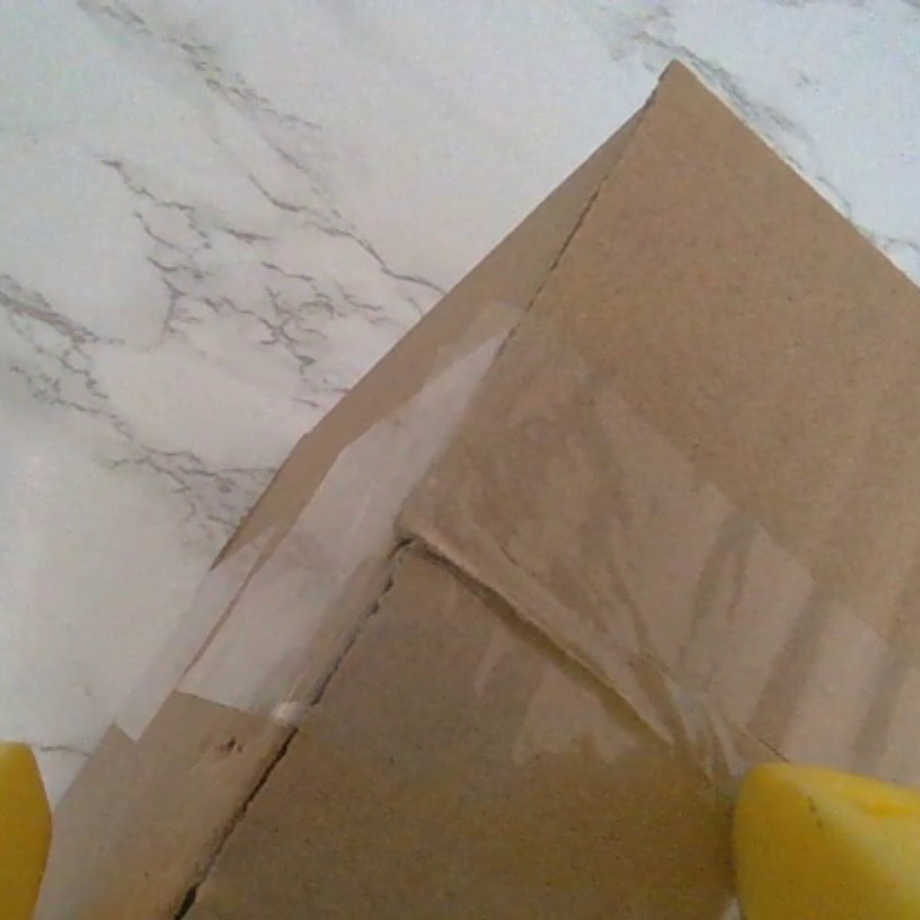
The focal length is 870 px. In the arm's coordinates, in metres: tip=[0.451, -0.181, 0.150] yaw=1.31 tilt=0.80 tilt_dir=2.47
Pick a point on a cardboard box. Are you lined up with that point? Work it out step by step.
Cardboard box: pixel (585, 554)
Where the gripper would land if lowered vertically: (390, 800)
Gap right in the image ~ 0.013 m
Gap up in the image ~ 0.024 m
Image right, in the arm's axes = (cos(yaw), sin(yaw)) = (cos(1.31), sin(1.31)) = (0.258, 0.966)
Image up, in the arm's axes = (-sin(yaw), cos(yaw)) = (-0.966, 0.258)
Move = gap right * image right + gap up * image up = 0.013 * (0.258, 0.966) + 0.024 * (-0.966, 0.258) = (-0.020, 0.019) m
New position = tip + move = (0.451, -0.181) + (-0.020, 0.019) = (0.431, -0.162) m
Length of the move = sqrt((-0.020)**2 + 0.019**2) = 0.028 m
Lined up (within 0.02 m)? 0.028 >= 0.02, so no
